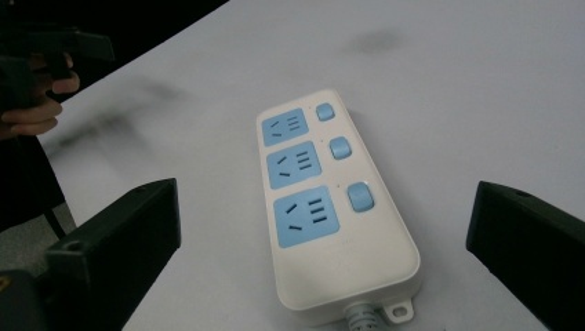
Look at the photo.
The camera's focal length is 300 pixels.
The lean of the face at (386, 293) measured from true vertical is 6 deg.
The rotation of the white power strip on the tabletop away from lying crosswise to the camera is 80 deg.
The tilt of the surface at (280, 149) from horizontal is 0 deg.
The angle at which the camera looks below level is 44 deg.
